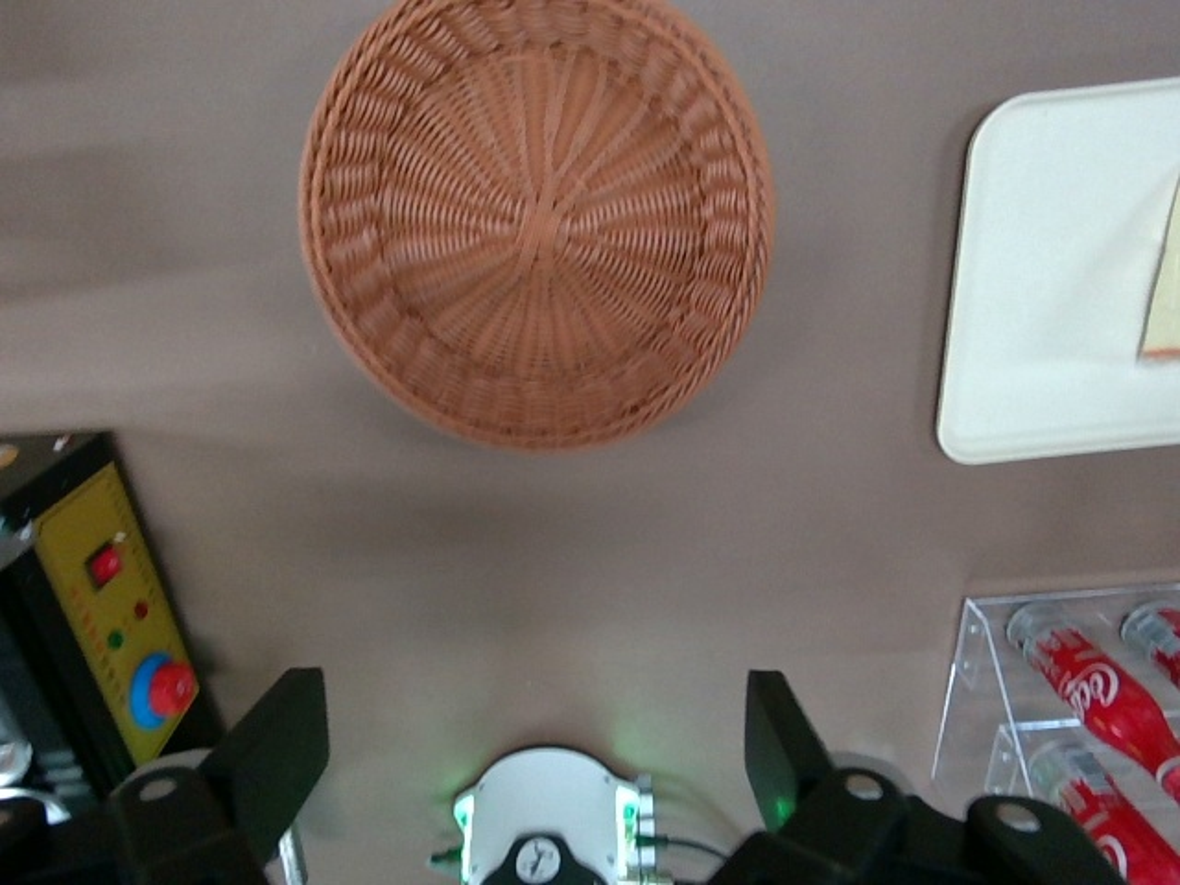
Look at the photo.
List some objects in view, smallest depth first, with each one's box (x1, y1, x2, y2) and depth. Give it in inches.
- round wicker basket: [301, 0, 774, 450]; 19.0 in
- white plastic tray: [938, 77, 1180, 465]; 19.5 in
- yellow black control box: [0, 433, 223, 808]; 20.2 in
- red Coca-Cola bottle: [1007, 603, 1180, 802]; 21.2 in
- red Coca-Cola bottle: [1029, 743, 1180, 885]; 22.8 in
- clear acrylic rack: [933, 584, 1180, 850]; 27.5 in

